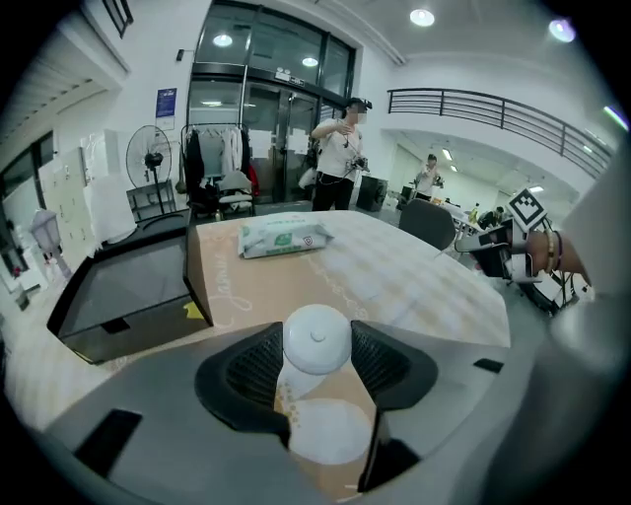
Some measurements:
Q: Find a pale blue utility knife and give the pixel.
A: I can't see the pale blue utility knife here.
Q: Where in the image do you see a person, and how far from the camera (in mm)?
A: 340,159, 1333 mm
